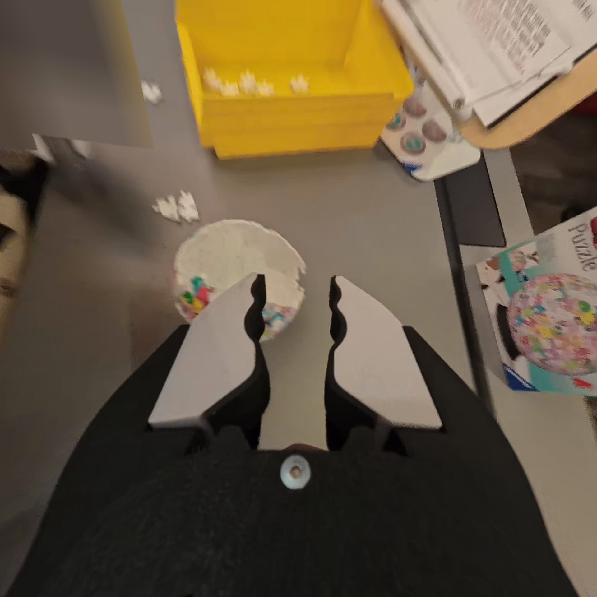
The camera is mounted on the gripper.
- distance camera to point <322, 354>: 0.328 meters
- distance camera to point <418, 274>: 0.385 meters
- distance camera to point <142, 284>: 0.314 meters
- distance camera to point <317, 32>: 0.417 meters
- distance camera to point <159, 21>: 0.432 meters
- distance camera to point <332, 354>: 0.081 meters
